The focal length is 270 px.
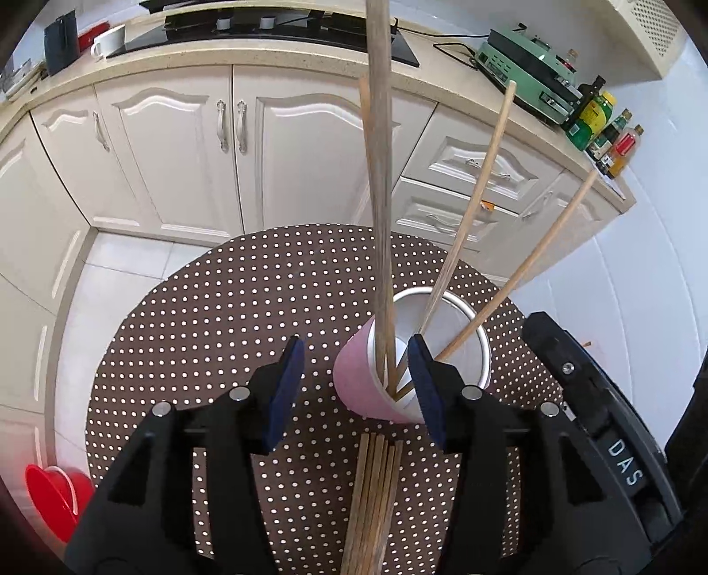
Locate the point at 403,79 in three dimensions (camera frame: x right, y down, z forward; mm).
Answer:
(86, -349, 393)

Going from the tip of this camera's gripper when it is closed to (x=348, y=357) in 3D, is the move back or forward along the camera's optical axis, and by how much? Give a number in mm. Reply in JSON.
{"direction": "forward", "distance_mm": 49}

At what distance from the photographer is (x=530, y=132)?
0.450 m

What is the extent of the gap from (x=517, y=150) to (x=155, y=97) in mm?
832

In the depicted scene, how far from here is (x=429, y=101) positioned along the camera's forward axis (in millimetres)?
438

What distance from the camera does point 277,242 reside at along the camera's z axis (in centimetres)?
27.2

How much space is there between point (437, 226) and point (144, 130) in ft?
2.853

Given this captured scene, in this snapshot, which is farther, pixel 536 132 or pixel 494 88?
pixel 494 88

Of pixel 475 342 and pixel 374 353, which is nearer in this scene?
pixel 374 353

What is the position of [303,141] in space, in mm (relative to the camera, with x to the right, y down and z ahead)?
(-113, -290, 540)

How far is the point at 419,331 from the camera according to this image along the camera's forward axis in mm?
169

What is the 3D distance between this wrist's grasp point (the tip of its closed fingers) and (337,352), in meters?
0.113

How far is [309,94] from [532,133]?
480 mm

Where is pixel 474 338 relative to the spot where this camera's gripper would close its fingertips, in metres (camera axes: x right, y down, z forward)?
(0.076, 0.006, 0.030)

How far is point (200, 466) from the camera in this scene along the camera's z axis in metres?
0.158

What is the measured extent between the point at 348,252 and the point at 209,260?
145 millimetres

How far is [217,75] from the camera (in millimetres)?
373

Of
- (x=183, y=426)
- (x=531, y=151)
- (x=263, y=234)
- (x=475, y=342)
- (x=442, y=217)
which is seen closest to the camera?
(x=183, y=426)

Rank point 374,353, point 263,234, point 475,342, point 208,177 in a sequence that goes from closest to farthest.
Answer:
point 374,353, point 475,342, point 263,234, point 208,177

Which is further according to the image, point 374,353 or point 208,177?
point 208,177

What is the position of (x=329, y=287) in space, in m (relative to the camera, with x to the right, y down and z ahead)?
(-0.025, 0.013, 0.264)

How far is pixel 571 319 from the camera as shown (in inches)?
32.00

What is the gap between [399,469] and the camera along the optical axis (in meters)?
0.199

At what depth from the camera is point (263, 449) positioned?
0.063 m

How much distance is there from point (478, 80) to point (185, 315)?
0.784 m

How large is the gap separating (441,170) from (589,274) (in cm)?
73.3

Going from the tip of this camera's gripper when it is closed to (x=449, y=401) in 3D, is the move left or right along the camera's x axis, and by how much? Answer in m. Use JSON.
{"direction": "right", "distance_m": 0.029}
